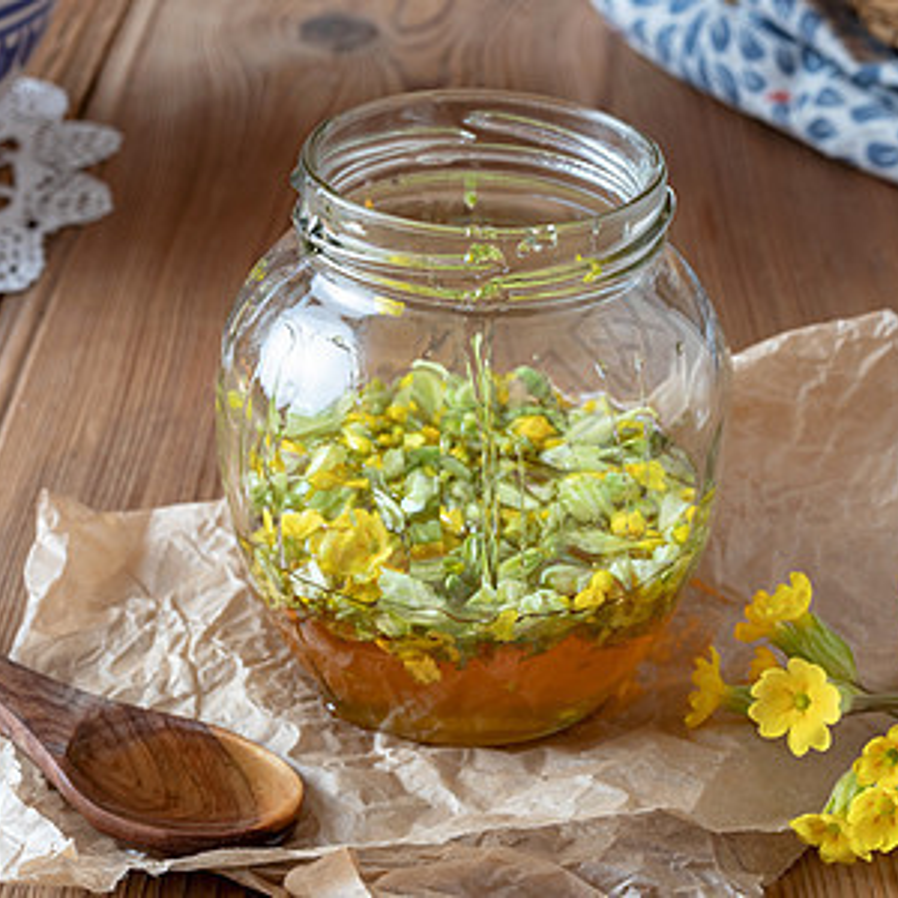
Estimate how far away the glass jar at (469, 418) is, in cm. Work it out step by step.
Opposite edges: (469, 88), (469, 744)
Real size: about 13.6 cm
Size in pixels = 744 - 88 = 656 px
Focal length: about 2910 px
Depth = focal length * real size / size in pixels = 2910 * 13.6 / 656 = 60.3 cm
